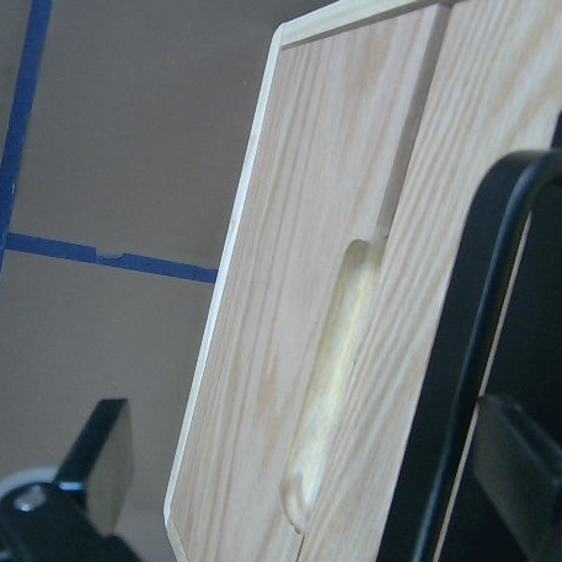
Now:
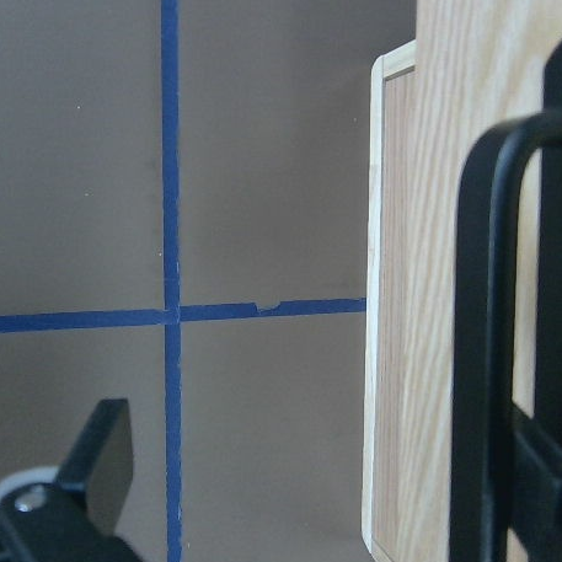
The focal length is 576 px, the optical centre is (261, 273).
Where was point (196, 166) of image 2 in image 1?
[56, 85]
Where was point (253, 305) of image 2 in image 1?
[93, 250]
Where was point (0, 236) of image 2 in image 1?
out of view
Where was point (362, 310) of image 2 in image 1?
[210, 282]
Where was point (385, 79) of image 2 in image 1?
[281, 48]
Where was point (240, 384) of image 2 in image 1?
[60, 330]
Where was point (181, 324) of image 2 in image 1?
[5, 251]
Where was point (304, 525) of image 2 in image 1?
hidden
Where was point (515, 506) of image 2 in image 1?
on the gripper
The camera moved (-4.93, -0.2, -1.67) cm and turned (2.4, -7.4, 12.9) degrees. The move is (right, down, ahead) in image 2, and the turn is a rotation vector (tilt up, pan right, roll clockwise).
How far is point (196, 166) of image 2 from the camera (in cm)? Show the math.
In image 1: (56, 85)
Lens distortion: small
Corrected for the turn = (56, 85) rotated by (-2.4, 7.4, -12.9) degrees = (106, 158)
Parallax in x = 106 - 196 = -90 px
Pixels from centre = 106 - 261 = -155 px
Depth = (focal length · move right - pixels from centre · move ahead) / parallax = (576 · (-4.93) - (-155) · (-1.67)) / (-90) = (-2839.68 - 258.85) / (-90) = -3098.53 / (-90) = 34.4 cm
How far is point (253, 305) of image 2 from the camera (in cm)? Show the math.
In image 1: (93, 250)
Lens distortion: small
Corrected for the turn = (93, 250) rotated by (-2.4, 7.4, -12.9) degrees = (172, 303)
Parallax in x = 172 - 253 = -81 px
Pixels from centre = 172 - 261 = -89 px
Depth = (focal length · move right - pixels from centre · move ahead) / parallax = (576 · (-4.93) - (-89) · (-1.67)) / (-81) = (-2839.68 - 148.63) / (-81) = -2988.31 / (-81) = 36.9 cm
